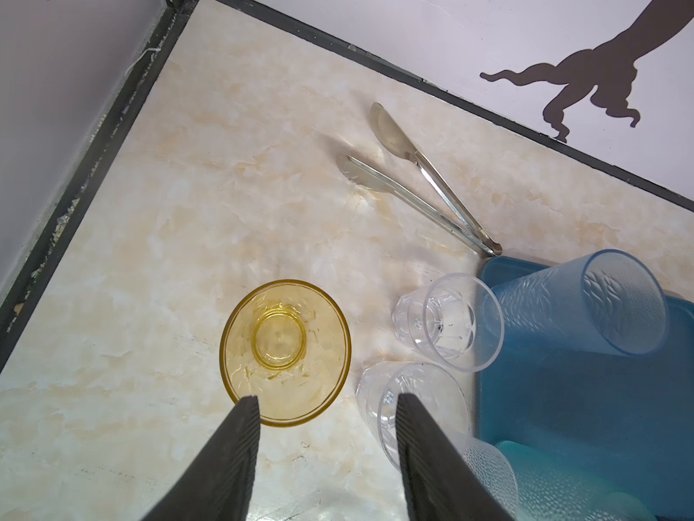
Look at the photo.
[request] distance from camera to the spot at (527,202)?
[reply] 44.1 cm
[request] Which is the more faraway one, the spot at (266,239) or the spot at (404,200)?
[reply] The spot at (404,200)
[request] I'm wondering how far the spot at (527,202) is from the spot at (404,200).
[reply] 19.3 cm
